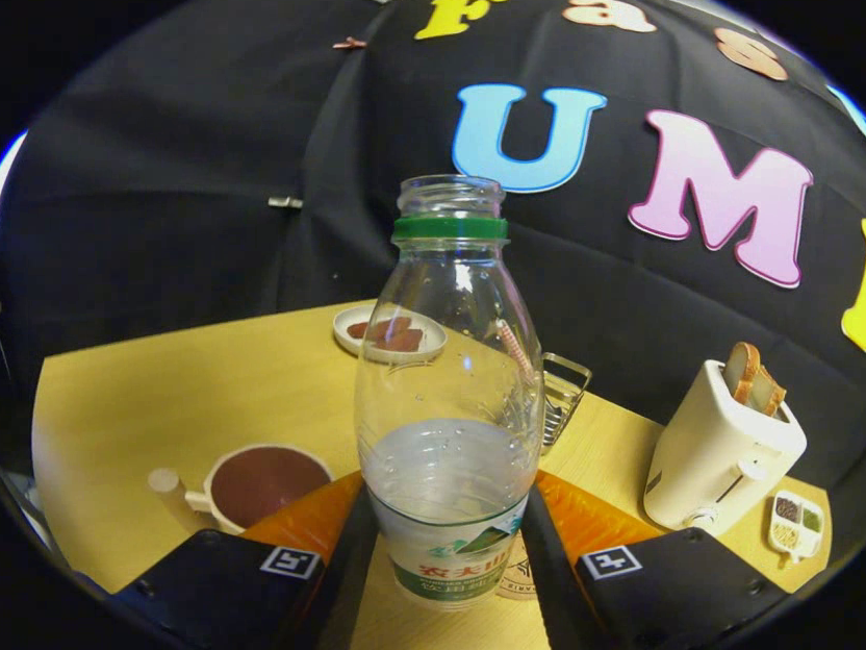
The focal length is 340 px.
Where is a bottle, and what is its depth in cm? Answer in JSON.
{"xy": [451, 400], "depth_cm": 9.1}
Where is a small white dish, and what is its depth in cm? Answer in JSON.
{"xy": [358, 314], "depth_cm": 65.8}
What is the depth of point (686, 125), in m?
0.374
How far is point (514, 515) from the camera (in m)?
0.103
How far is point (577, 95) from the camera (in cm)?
46.7
